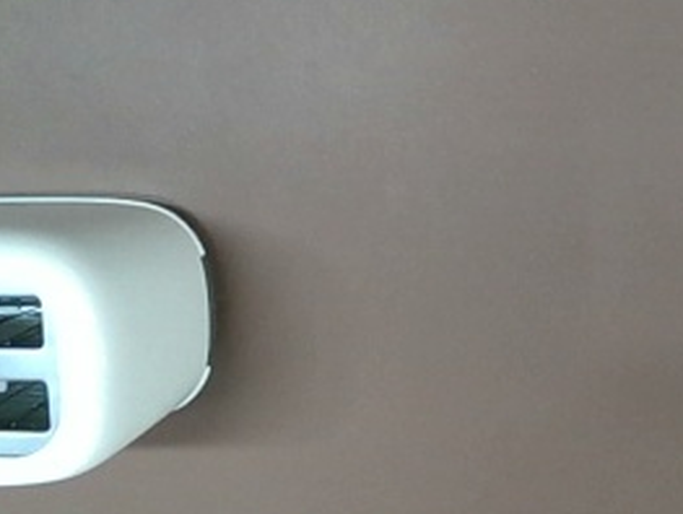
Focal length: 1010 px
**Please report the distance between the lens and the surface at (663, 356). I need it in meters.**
0.600 m

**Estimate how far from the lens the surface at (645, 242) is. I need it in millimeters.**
593 mm

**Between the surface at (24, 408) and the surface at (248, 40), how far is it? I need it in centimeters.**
24.9 cm

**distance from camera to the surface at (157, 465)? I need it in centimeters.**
67.3 cm

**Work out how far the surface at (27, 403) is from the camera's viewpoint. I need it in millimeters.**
536 mm

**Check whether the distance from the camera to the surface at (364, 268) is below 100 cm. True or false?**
true

